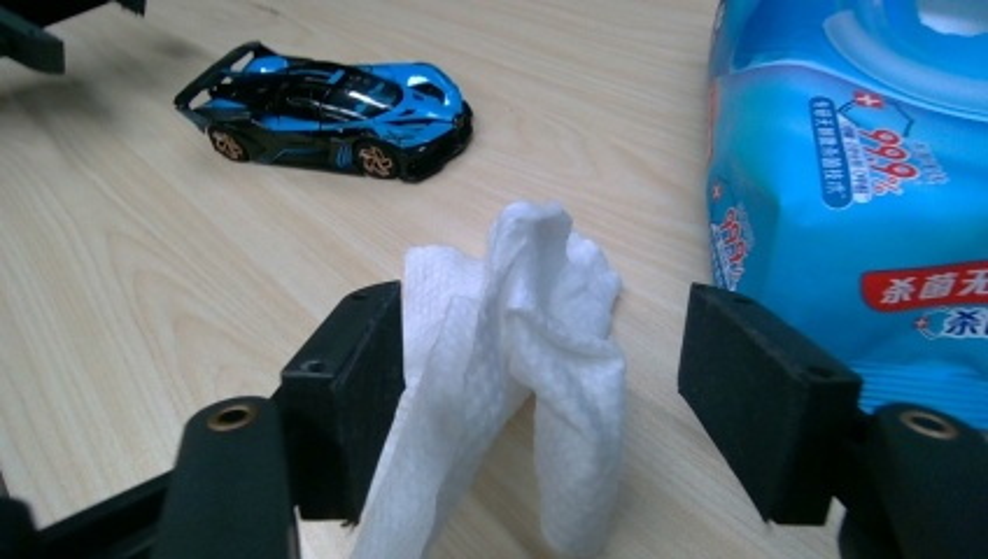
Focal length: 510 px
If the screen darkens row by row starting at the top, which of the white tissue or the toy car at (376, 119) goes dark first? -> The toy car.
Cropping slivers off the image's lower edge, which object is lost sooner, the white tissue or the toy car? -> The white tissue.
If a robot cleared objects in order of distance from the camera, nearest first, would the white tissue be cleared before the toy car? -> Yes.
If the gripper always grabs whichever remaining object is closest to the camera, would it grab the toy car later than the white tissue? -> Yes.
